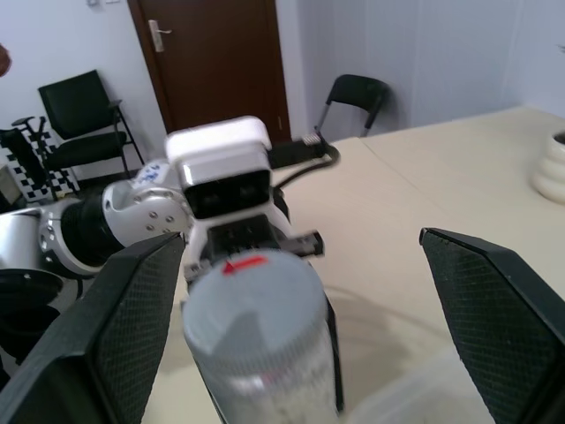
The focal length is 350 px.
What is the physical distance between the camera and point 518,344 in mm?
63

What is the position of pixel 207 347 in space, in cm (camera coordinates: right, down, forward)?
(-2.1, 4.4, 10.8)

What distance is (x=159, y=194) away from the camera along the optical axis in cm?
24.9

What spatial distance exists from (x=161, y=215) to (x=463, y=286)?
215 millimetres

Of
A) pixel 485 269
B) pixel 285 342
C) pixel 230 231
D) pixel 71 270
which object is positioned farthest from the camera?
pixel 71 270

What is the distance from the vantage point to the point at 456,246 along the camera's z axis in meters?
0.084

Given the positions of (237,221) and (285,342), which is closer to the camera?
(285,342)

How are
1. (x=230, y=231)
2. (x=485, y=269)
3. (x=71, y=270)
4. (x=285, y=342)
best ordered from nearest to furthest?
1. (x=485, y=269)
2. (x=285, y=342)
3. (x=230, y=231)
4. (x=71, y=270)

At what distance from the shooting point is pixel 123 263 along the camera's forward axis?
73 millimetres

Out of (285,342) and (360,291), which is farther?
(360,291)

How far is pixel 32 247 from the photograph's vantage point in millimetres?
268

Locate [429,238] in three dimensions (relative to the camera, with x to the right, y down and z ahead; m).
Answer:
(0.044, 0.009, 0.099)

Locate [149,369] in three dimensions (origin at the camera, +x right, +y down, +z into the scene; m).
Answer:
(-0.027, 0.035, 0.074)

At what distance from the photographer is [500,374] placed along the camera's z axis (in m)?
0.068

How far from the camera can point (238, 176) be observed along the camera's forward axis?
160 millimetres

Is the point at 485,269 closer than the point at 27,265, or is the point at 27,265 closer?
the point at 485,269

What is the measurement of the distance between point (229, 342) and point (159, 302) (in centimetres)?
3.5

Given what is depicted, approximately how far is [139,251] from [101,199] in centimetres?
20.7

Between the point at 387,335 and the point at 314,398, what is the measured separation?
0.220m

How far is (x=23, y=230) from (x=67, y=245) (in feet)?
0.134

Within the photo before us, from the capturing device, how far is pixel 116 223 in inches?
9.93

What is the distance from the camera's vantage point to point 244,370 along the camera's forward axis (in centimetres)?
10.3
